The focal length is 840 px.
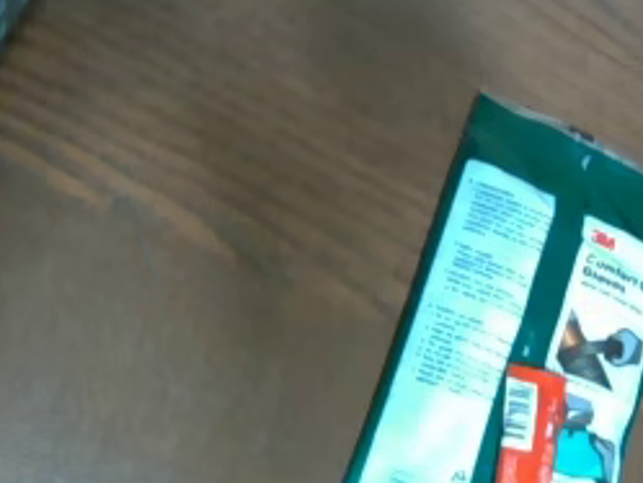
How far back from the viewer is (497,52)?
0.450m

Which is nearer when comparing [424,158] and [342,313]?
[342,313]

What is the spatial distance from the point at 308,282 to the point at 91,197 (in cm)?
10.2

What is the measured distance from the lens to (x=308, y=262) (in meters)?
0.404

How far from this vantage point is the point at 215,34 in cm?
42.0

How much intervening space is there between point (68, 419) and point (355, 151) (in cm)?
17.8

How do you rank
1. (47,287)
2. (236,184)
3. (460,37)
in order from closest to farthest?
(47,287)
(236,184)
(460,37)

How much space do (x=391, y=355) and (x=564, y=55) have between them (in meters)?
0.198

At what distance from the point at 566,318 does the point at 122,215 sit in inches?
8.49

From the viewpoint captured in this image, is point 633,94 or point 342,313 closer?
point 342,313

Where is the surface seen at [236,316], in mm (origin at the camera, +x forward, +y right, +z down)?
(392, -37, 34)

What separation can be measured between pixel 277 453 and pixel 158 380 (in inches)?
2.39

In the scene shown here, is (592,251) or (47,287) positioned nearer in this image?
(47,287)

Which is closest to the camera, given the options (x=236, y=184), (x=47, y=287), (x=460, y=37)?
(x=47, y=287)

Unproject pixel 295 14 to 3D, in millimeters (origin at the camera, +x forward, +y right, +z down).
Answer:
(431, -11, -113)

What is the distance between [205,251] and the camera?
0.395 metres

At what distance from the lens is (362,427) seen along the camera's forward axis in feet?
1.283

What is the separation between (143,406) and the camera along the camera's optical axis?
1.231ft

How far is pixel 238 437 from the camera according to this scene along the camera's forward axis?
0.380 meters

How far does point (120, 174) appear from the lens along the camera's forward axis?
396mm

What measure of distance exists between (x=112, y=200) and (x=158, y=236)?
2.5 cm

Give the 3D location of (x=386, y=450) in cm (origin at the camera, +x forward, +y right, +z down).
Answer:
(38.1, 3.0, 9.5)

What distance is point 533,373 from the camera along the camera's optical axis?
0.397m
